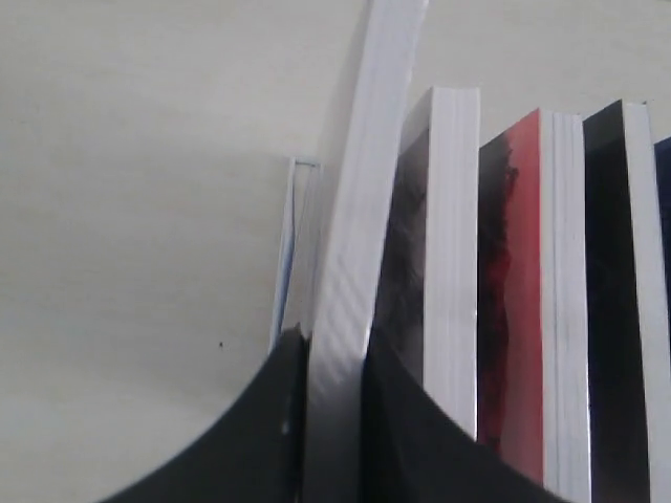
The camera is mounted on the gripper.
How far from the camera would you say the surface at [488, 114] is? Approximately 41.6 cm
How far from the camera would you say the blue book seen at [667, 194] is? Approximately 20.4 cm
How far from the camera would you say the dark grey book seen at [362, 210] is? Approximately 9.9 cm
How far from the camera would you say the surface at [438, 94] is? Approximately 18.2 cm
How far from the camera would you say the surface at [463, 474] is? Approximately 6.6 cm
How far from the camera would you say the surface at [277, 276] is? Approximately 37.1 cm
